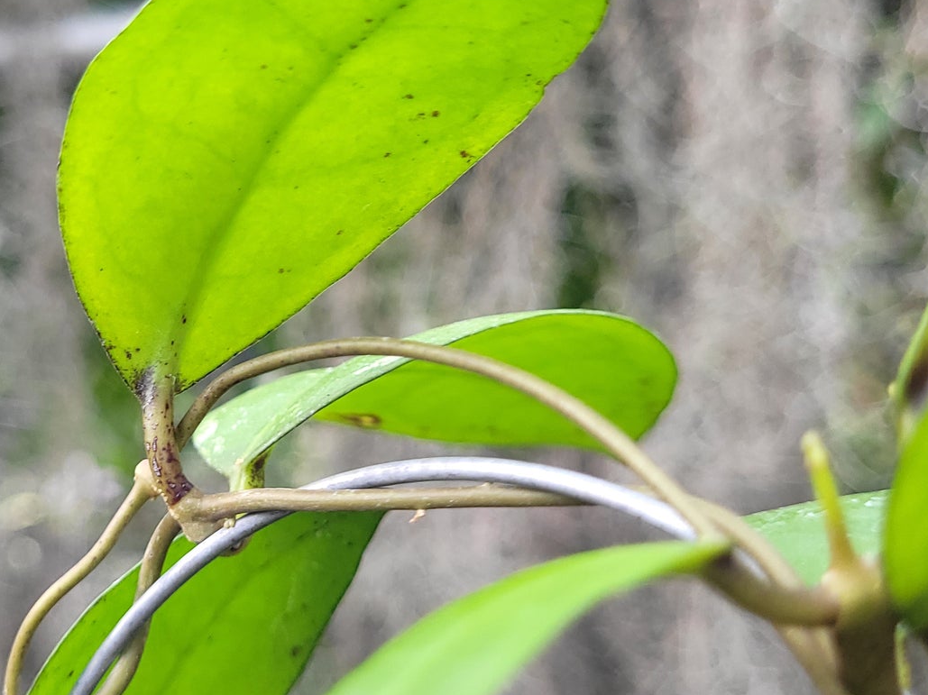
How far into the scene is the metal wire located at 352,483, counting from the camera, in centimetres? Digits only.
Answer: 23.4
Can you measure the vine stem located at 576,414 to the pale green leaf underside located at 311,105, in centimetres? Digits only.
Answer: 6.7
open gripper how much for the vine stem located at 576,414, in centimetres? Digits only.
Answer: 0.3
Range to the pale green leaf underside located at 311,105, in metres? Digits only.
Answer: 0.232
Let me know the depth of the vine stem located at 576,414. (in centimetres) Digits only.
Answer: 19.8
